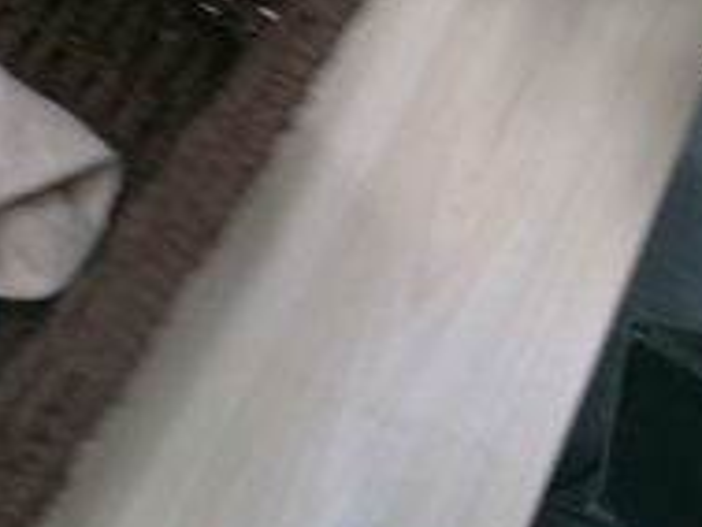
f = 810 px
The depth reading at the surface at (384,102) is 299 mm.
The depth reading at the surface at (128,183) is 238 mm.
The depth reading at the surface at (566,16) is 347 mm.
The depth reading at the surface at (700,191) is 432 mm.
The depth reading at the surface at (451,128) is 309 mm.
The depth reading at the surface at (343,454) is 260 mm.
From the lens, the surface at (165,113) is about 250 mm away.
